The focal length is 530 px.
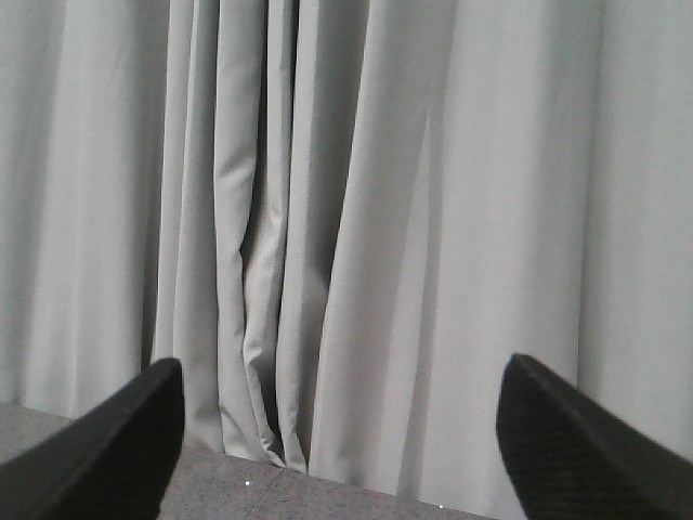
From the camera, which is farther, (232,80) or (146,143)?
(146,143)

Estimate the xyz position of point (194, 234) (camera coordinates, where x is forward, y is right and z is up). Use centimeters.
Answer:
(63.1, -18.6, 1.7)

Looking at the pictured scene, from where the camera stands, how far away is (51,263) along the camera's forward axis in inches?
29.33

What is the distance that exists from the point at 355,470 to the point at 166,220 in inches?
14.77

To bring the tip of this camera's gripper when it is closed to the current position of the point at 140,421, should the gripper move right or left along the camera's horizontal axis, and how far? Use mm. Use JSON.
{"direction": "left", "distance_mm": 35}

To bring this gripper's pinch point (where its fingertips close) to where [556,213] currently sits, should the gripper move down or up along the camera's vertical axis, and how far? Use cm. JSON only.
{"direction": "up", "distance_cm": 6.7}

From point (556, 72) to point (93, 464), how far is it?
1.826ft

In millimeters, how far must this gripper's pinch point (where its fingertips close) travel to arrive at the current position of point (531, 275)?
469

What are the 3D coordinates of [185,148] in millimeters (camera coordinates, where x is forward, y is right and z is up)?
(622, -192, 116)

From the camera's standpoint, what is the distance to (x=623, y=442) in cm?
7.9

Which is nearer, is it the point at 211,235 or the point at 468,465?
the point at 468,465

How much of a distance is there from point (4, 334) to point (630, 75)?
84.4cm

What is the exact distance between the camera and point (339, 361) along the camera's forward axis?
60.6 centimetres

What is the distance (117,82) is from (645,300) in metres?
0.651

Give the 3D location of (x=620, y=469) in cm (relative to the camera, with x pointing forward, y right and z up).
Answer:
(7.2, 3.6, -3.0)

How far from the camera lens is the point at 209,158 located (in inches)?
24.71

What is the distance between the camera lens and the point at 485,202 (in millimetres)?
584

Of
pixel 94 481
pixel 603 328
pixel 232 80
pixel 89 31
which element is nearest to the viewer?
pixel 94 481

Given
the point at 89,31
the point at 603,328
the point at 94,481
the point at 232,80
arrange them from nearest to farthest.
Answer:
the point at 94,481
the point at 603,328
the point at 232,80
the point at 89,31

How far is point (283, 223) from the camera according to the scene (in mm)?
603

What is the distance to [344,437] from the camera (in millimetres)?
621

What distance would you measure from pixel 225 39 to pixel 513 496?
592mm

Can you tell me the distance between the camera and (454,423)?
1.997 ft

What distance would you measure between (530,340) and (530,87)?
0.259 metres

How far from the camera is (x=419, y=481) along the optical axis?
63.0 cm

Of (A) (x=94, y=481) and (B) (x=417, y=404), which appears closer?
(A) (x=94, y=481)

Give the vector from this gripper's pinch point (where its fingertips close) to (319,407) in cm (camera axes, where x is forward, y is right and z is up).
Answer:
(49.7, -3.6, -15.2)
